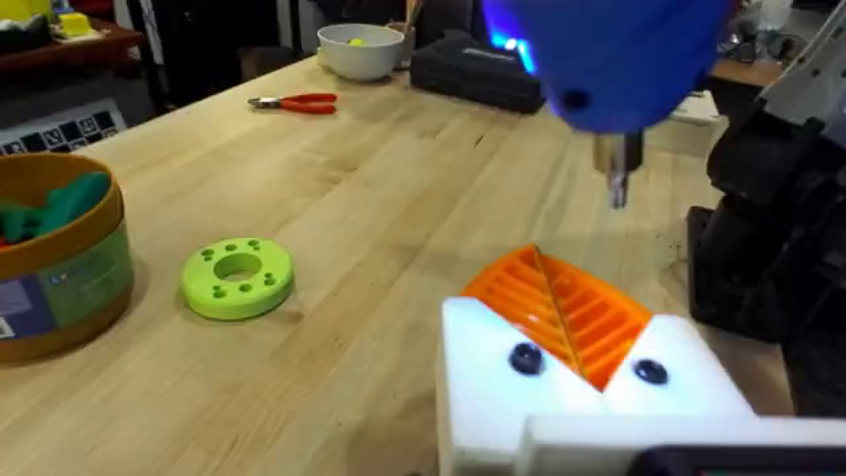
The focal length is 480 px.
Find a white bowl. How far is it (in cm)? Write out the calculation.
Position in the image: (362, 64)
Opposite edges: (320, 52), (399, 52)
Span in the image = 399 - 320 = 79 px
Physical span ~ 13.5 cm
Distance from the camera = focal length * physical span / span in the image = 480 * 13.5 / 79 = 82.0 cm
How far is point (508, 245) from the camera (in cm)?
48.6
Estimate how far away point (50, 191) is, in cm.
38.7
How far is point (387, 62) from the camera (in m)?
0.83
